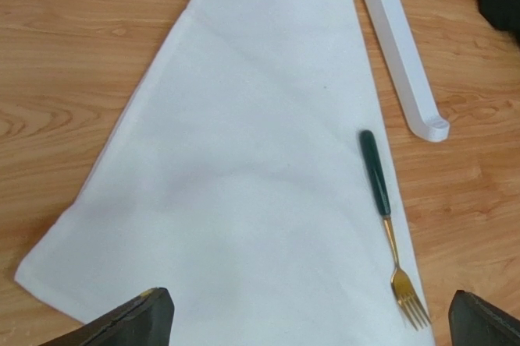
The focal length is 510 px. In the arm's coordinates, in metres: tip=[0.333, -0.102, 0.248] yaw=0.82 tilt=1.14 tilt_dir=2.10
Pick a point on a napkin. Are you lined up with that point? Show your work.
Napkin: at (220, 213)
Spot straight below the gripper: (128, 317)
Error right in the image ≈ 0.063 m
Error up in the image ≈ 0.081 m
Image right, in the arm's axes = (cos(yaw), sin(yaw)) = (cos(0.82), sin(0.82)) = (0.682, 0.731)
Image up, in the arm's axes = (-sin(yaw), cos(yaw)) = (-0.731, 0.682)
Move = error right × image right + error up × image up = 0.063 × (0.682, 0.731) + 0.081 × (-0.731, 0.682) = (-0.016, 0.101) m
New position = tip + move = (0.333, -0.102) + (-0.016, 0.101) = (0.317, -0.001) m
Distance to move = √((-0.016)² + 0.101²) = 0.102 m
Lined up (within 0.02 m)? 0.102 ≥ 0.02, so no
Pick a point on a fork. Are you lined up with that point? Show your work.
Fork: at (407, 301)
Spot straight below the gripper: (128, 317)
Error right in the image ≈ 0.258 m
Error up in the image ≈ 0.020 m
Image right, in the arm's axes = (cos(yaw), sin(yaw)) = (cos(0.82), sin(0.82)) = (0.682, 0.731)
Image up, in the arm's axes = (-sin(yaw), cos(yaw)) = (-0.731, 0.682)
Move = error right × image right + error up × image up = 0.258 × (0.682, 0.731) + 0.020 × (-0.731, 0.682) = (0.161, 0.202) m
New position = tip + move = (0.333, -0.102) + (0.161, 0.202) = (0.494, 0.100) m
Distance to move = √(0.161² + 0.202²) = 0.258 m
Lined up (within 0.02 m)? 0.258 ≥ 0.02, so no
